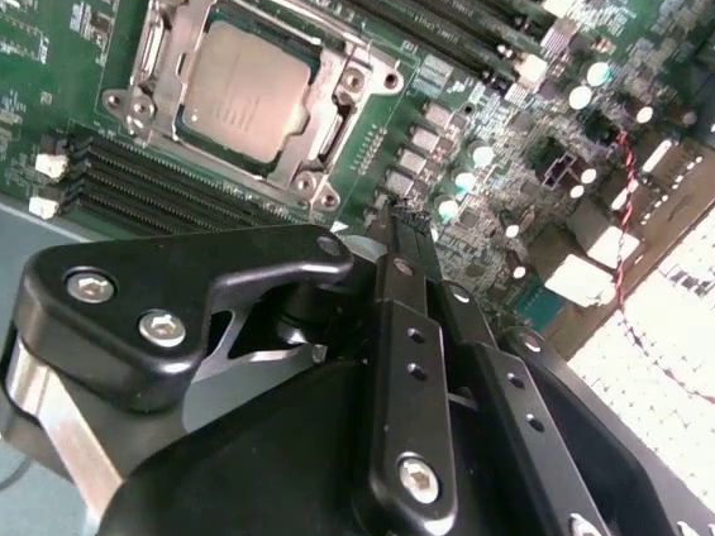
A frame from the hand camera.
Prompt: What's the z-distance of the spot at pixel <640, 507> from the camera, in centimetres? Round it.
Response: 8 centimetres

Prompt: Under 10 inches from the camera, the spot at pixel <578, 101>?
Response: Yes

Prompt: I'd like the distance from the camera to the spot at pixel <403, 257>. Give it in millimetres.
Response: 127 millimetres

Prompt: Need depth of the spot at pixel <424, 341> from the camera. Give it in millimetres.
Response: 93 millimetres

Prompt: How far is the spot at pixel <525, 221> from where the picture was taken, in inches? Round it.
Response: 8 inches

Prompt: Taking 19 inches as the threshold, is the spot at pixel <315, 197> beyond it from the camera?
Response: No

